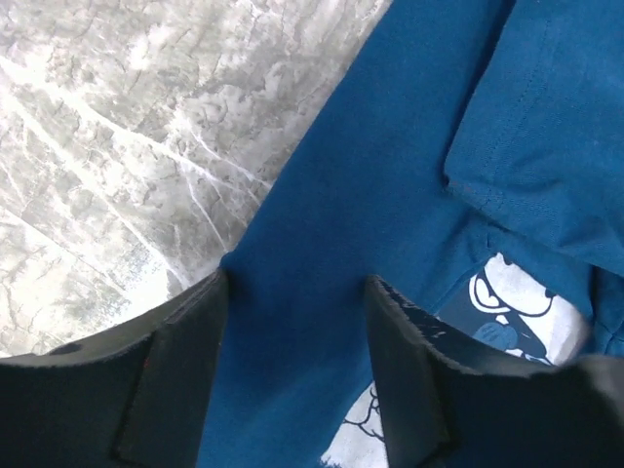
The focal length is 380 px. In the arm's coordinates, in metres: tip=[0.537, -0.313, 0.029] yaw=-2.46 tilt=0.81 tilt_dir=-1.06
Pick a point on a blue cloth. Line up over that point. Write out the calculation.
Blue cloth: pixel (363, 202)
Spot straight below the gripper: (294, 280)
Error right in the image ≈ 0.027 m
Error up in the image ≈ 0.031 m
Image right, in the arm's axes = (cos(yaw), sin(yaw)) = (cos(-2.46), sin(-2.46)) = (-0.777, -0.630)
Image up, in the arm's axes = (-sin(yaw), cos(yaw)) = (0.630, -0.777)
Move = error right * image right + error up * image up = 0.027 * (-0.777, -0.630) + 0.031 * (0.630, -0.777) = (-0.001, -0.041) m
Target = tip + move = (0.537, -0.313) + (-0.001, -0.041) = (0.536, -0.354) m
Distance to move = sqrt((-0.001)^2 + (-0.041)^2) = 0.041 m
Lined up before moving (within 0.02 m)? 0.041 >= 0.02, so no
